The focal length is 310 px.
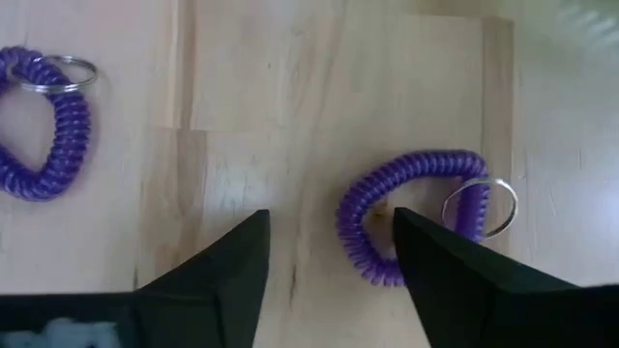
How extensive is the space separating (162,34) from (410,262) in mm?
110

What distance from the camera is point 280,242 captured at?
0.347 ft

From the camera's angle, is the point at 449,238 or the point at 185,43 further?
the point at 185,43

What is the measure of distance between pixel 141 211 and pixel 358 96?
83 mm

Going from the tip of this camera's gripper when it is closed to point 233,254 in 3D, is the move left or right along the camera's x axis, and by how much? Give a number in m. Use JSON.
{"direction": "left", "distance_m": 0.027}

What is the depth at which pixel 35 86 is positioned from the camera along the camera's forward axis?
104mm

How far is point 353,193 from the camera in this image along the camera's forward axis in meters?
0.102

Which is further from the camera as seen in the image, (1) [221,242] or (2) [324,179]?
(2) [324,179]

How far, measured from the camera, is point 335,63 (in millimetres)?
108

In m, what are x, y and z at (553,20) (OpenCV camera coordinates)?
(0.087, -0.053, 0.109)

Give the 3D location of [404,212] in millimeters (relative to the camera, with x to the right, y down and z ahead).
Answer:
(31, 13, 101)

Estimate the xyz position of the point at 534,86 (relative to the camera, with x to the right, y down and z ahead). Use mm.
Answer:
(79, -30, 109)

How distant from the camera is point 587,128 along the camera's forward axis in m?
0.109

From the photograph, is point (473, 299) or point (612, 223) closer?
point (473, 299)

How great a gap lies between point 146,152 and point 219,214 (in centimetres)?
3.2

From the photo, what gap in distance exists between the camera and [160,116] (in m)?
0.106

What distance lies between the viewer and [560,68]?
109 mm

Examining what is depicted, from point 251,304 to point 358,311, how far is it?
0.138ft

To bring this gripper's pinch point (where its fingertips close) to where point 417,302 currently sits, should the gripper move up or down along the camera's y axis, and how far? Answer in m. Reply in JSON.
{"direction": "down", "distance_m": 0.019}

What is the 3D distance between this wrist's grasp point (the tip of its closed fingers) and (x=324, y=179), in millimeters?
17

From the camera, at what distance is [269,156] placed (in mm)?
107

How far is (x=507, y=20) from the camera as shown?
10.9cm

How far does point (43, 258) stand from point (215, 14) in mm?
101

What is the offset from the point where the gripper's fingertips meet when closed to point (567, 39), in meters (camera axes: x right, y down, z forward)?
(0.081, -0.065, 0.000)

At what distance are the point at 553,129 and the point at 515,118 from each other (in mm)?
14
